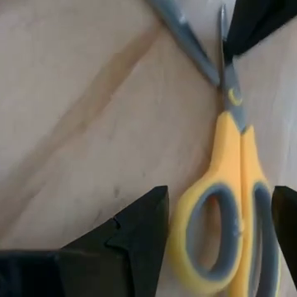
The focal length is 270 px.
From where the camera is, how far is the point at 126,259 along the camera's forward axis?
0.062 metres

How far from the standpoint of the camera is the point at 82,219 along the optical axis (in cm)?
10.2

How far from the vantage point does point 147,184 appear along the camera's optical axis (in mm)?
116

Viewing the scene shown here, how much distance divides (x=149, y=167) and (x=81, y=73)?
0.154 feet

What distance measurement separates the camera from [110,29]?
0.122 metres

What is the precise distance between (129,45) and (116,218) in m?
0.080

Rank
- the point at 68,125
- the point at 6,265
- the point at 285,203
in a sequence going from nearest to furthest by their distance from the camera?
the point at 6,265, the point at 285,203, the point at 68,125

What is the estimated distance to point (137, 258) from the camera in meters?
0.068

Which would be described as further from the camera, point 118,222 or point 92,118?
point 92,118

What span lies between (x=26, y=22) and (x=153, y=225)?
0.086 meters

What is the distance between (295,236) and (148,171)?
6.3 cm

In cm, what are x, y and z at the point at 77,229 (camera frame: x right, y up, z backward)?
(-2.5, -2.9, -10.1)

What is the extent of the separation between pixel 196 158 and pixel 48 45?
78mm

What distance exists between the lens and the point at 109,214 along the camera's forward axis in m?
0.106

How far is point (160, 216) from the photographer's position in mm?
89

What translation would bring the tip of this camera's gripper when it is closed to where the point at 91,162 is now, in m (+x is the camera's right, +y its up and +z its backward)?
(-0.050, 0.014, -0.001)

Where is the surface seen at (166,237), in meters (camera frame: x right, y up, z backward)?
(0.007, -0.033, -0.100)

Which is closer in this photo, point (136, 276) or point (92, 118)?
point (136, 276)

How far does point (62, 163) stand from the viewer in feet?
0.339

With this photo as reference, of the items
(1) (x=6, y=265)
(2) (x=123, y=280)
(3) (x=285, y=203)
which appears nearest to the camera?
(1) (x=6, y=265)

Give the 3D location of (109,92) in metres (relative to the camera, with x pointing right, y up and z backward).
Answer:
(-0.015, 0.023, -0.114)

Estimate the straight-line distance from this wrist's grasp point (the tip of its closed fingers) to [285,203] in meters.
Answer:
0.027

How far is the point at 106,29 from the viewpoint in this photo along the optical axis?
12.1cm

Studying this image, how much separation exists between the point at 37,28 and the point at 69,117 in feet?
0.114

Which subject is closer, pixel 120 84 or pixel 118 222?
pixel 118 222
